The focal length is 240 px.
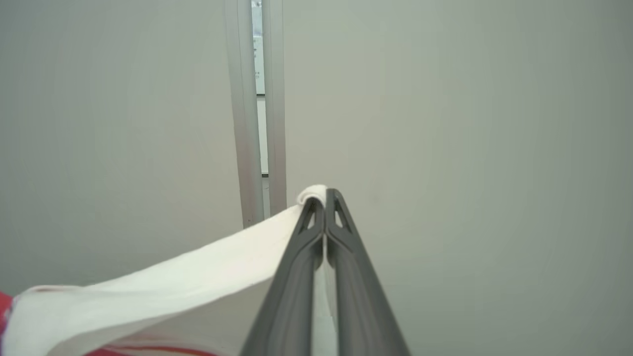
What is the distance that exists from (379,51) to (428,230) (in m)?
0.338

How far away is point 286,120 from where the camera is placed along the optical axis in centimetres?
42.6

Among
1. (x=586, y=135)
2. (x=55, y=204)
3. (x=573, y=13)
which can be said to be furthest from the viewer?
(x=55, y=204)

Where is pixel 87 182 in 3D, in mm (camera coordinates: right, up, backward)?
(-437, -11, -448)

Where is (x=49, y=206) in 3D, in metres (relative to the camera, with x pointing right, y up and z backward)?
(-0.533, -0.059, -0.458)

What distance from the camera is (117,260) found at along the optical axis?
0.488m

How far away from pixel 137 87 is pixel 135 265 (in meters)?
0.354

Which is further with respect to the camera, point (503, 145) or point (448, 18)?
point (503, 145)

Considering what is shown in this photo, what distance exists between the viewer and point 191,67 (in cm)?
40.4

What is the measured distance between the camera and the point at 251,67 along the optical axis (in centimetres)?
40.5

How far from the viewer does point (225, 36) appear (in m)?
0.392

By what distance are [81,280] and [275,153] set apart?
511 millimetres

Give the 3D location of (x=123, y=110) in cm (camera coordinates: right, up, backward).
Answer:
(-34.0, 11.9, -41.9)

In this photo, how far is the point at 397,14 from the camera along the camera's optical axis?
38.2 cm

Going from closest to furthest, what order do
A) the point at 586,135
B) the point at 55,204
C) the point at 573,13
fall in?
the point at 573,13, the point at 586,135, the point at 55,204

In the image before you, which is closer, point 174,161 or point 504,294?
point 174,161

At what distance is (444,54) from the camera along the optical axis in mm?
393

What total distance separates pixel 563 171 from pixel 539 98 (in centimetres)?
14.9

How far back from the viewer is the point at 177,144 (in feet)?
1.424

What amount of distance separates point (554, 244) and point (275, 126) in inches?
23.46

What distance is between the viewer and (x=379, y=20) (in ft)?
1.261

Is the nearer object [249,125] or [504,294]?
[249,125]

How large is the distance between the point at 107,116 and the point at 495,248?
0.772 metres
